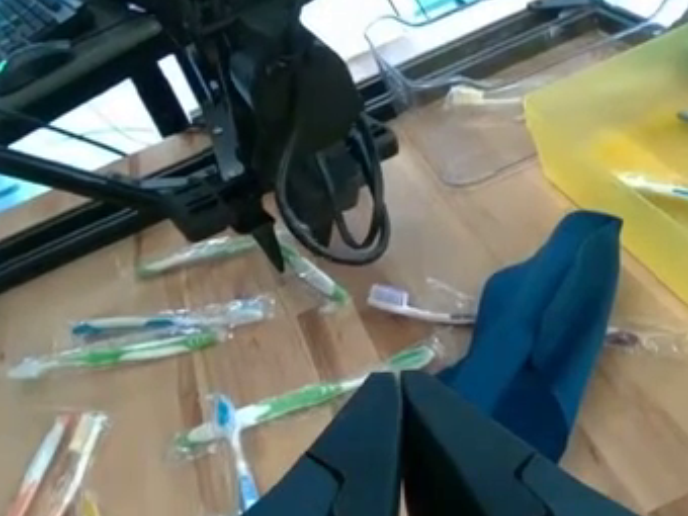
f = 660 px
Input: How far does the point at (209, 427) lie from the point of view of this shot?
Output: Approximately 44.6 centimeters.
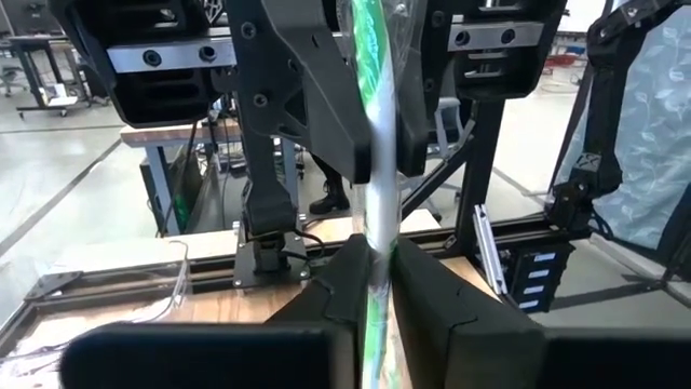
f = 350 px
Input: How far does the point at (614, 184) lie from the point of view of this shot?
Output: Approximately 64.7 centimeters.
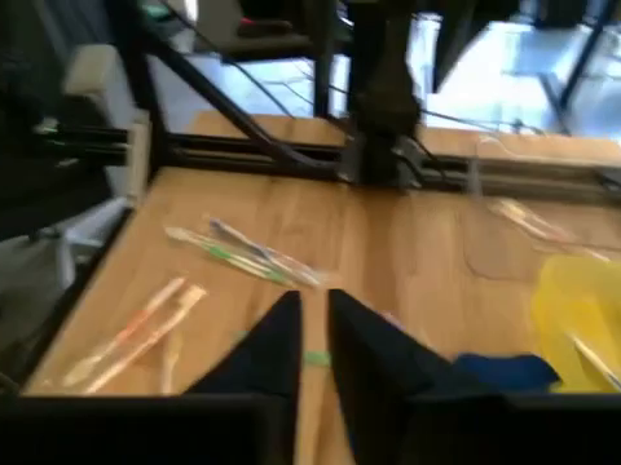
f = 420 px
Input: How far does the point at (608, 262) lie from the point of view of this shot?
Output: Approximately 48.8 centimeters.
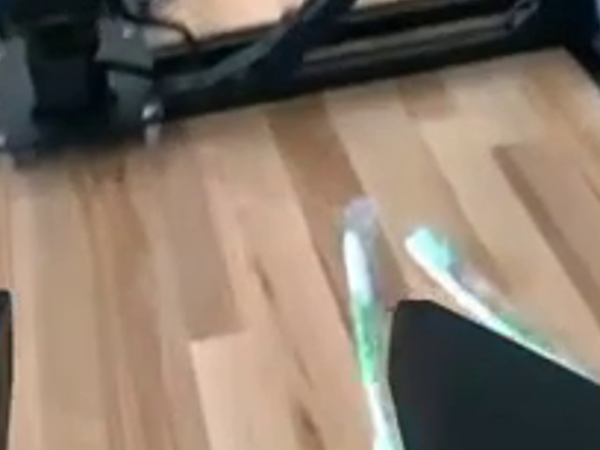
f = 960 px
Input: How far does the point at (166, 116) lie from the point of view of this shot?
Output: Approximately 68.9 centimeters.
